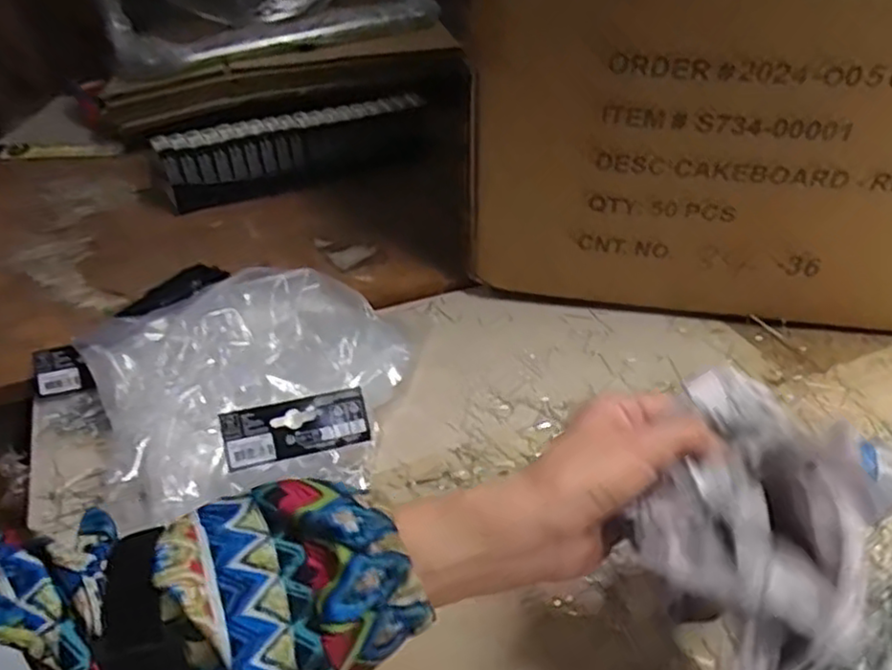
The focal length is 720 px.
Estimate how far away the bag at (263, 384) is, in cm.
56.1
